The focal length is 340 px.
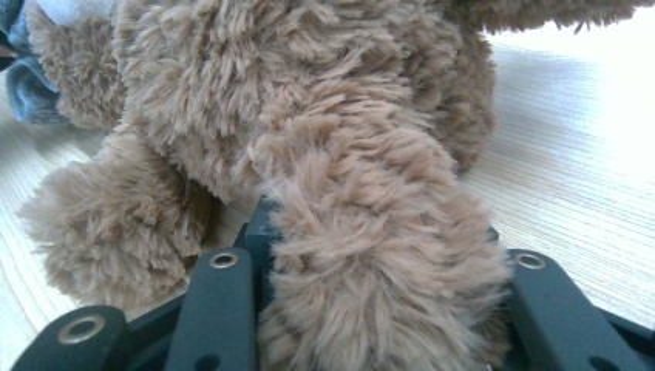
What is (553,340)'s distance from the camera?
0.05 m

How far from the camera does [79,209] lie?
0.10 meters

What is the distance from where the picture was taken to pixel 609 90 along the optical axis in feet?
0.51

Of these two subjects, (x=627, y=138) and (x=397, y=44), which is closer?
(x=397, y=44)

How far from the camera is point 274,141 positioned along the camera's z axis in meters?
0.08

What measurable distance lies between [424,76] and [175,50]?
6.7 cm

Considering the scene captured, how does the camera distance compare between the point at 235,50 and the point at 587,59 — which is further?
the point at 587,59

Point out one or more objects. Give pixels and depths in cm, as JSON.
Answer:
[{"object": "leg", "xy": [371, 255], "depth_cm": 6.4}]

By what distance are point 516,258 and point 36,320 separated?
185 millimetres

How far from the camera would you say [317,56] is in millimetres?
80

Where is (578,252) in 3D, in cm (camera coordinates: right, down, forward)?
(8.5, 2.3, 11.3)

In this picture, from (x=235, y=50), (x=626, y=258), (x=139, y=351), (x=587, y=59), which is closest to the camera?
(x=139, y=351)

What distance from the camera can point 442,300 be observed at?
60 millimetres

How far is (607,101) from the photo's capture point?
15.3 cm

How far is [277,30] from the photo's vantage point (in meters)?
0.08

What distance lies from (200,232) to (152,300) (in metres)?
0.03

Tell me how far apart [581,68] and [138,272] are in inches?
8.68

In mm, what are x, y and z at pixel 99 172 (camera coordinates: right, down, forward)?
(-74, -4, 109)
